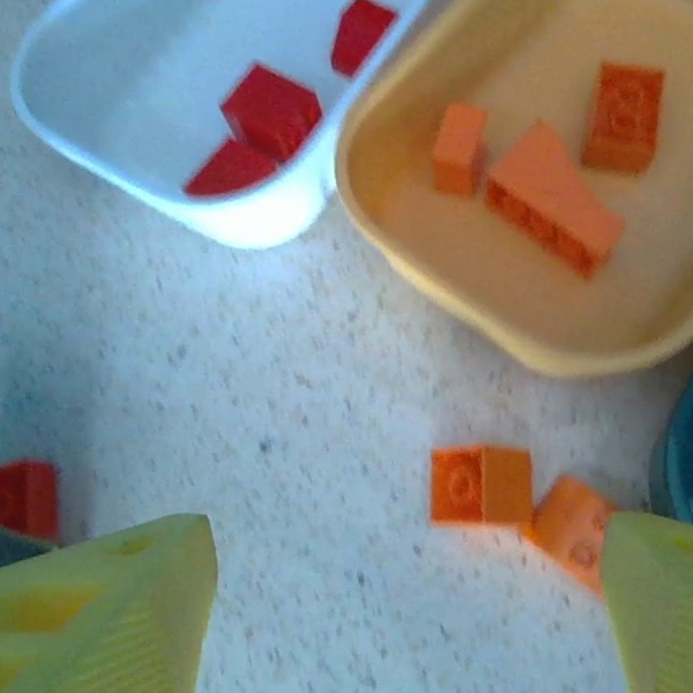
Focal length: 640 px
[request] The white tub at column 268, row 213: which way does the orange tub at column 688, row 239 have to move to get there, right or left?
[reply] left
[request] Would going 15 inches forward leave the gripper's fingertips short of the white tub at column 268, row 213? Answer yes or no.
[reply] No.
